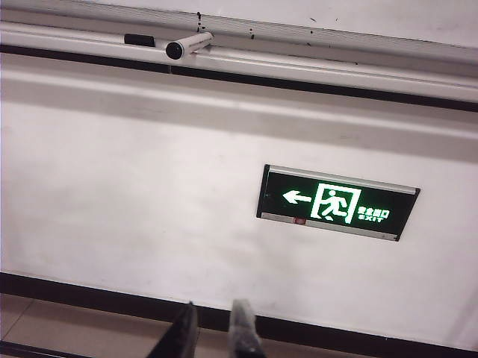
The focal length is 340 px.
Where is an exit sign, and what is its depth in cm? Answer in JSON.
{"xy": [367, 208], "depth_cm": 84.5}
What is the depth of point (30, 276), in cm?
117.4
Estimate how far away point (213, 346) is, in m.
1.15
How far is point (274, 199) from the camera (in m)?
0.87
